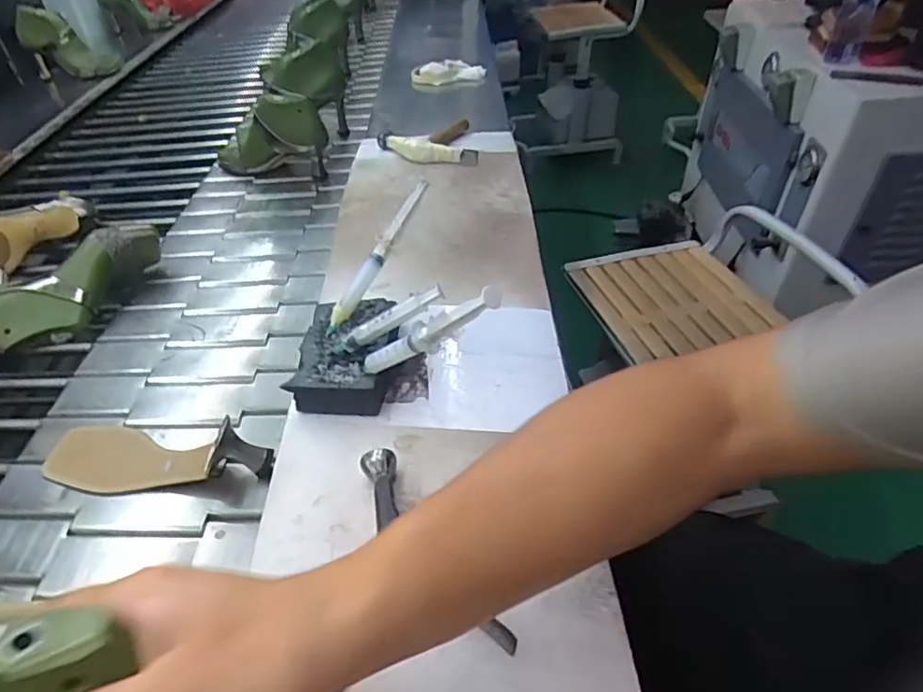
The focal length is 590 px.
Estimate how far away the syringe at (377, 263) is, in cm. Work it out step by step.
Edges: (426, 181), (329, 332)
Physical size ≈ 16.8 cm
Size in pixels = √((426 - 329)² + (332 - 181)²) = 179 px
Depth = focal length · physical size / size in pixels = 590 · 16.8 / 179 = 55.4 cm
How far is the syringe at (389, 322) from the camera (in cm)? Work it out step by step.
Edges: (335, 352), (440, 289)
Physical size ≈ 10.6 cm
Size in pixels = √((440 - 335)² + (352 - 289)²) = 122 px
Depth = focal length · physical size / size in pixels = 590 · 10.6 / 122 = 51.3 cm
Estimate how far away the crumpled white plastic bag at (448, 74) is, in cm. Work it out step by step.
Edges: (410, 78), (486, 69)
Physical size ≈ 15.2 cm
Size in pixels = √((486 - 410)² + (78 - 69)²) = 77 px
Depth = focal length · physical size / size in pixels = 590 · 15.2 / 77 = 116.5 cm
